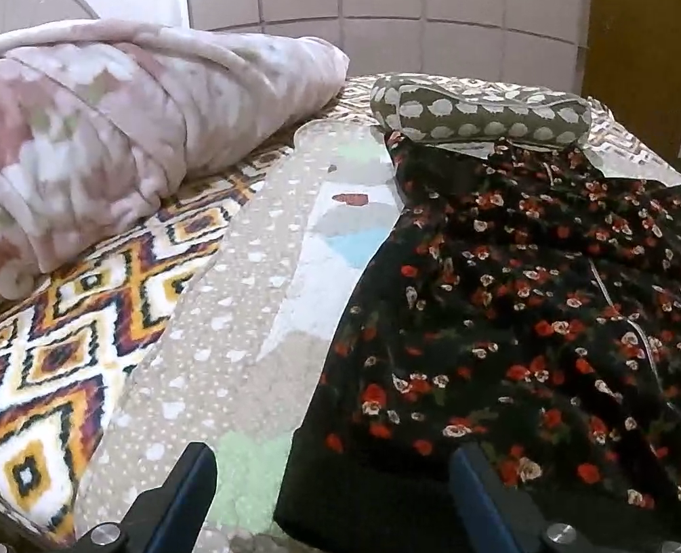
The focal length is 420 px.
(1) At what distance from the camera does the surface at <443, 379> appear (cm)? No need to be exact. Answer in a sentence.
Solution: The z-distance from the camera to the surface at <443, 379> is 26 centimetres.
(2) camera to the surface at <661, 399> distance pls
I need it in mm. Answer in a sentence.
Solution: Seen from the camera, the surface at <661, 399> lies at a depth of 213 millimetres.
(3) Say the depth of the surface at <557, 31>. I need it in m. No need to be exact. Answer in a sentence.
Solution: Relative to the camera, the surface at <557, 31> sits at a depth of 1.76 metres.
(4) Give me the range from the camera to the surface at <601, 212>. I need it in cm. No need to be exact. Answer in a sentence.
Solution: The camera sees the surface at <601, 212> at a depth of 42 centimetres.
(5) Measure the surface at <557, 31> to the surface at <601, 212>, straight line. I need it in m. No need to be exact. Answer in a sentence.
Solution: distance from the surface at <557, 31> to the surface at <601, 212> is roughly 2.05 metres
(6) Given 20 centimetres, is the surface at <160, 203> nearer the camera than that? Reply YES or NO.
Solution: NO
